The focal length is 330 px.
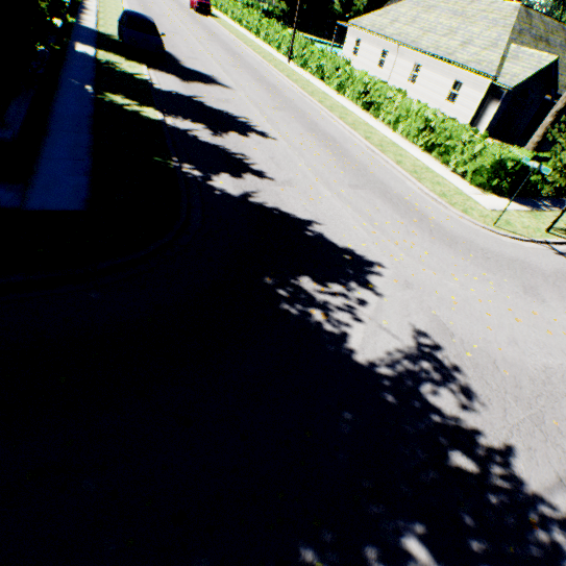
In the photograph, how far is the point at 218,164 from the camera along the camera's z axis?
10451mm

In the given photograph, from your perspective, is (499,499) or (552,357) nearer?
(499,499)

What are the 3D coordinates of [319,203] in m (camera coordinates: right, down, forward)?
(1.13, -2.35, 9.85)

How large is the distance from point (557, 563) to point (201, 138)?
42.8ft

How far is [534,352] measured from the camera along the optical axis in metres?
6.80

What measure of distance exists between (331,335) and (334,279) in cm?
161

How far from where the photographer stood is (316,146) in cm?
1365

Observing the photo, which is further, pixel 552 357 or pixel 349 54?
pixel 349 54

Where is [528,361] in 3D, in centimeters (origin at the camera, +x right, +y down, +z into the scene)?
(509, 161, 658)

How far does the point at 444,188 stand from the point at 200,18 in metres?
37.8

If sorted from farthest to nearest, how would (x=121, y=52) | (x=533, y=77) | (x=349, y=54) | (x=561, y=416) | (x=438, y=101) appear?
1. (x=349, y=54)
2. (x=438, y=101)
3. (x=533, y=77)
4. (x=121, y=52)
5. (x=561, y=416)

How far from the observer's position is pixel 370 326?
6403 mm

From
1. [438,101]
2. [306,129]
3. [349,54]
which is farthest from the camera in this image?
[349,54]

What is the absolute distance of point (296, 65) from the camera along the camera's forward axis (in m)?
27.3

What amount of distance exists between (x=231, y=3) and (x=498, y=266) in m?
47.8

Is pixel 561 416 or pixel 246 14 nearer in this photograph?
pixel 561 416

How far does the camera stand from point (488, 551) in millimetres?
3929

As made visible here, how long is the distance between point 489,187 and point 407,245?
7.73 metres

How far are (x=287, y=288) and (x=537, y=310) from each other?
645 cm

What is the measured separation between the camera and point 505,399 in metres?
5.73

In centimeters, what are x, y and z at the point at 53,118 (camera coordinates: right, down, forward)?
(-665, -482, 1014)

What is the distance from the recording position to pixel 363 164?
13.3 meters

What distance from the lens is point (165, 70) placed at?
1732 cm
